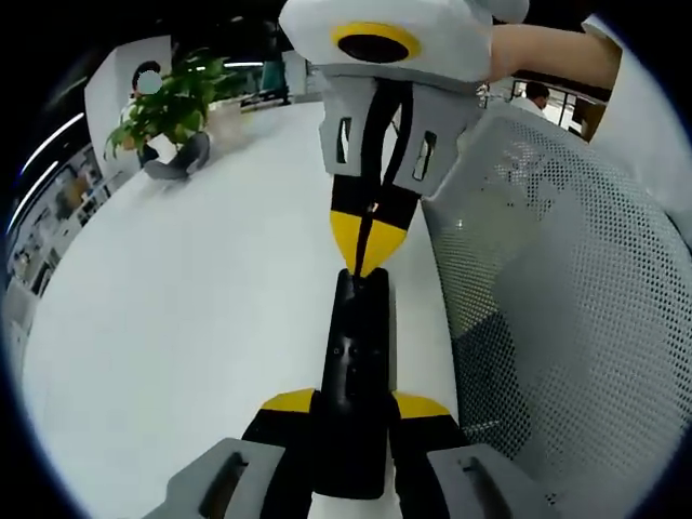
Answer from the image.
Query: If I'm looking through this camera, how far away is the long black remote control seen at [356, 374]? I need it in inches. Just the number.
Result: 4.1
Query: From the camera, how far is the spot at pixel [243, 364]? I need it in inches. Just the number.
Result: 5.2
Query: How much distance lies between the white table seen at [184, 314] and the spot at pixel [243, 364], point to point? I need it in inches. Just the number.
Result: 3.2
Query: Depth estimate for the white table seen at [184, 314], please. I need it in inches. Just the number.
Result: 6.1
Query: The spot at pixel [317, 195] vs the spot at pixel [252, 298], which is nearer the lens?
Result: spot at pixel [252, 298]
Query: Depth reading at the spot at pixel [282, 340]? I need it in inches. Just the number.
Result: 5.7
Query: How far away does the spot at pixel [342, 267] sit from the point where this was shot? I need it in inches. Just the number.
Result: 7.4
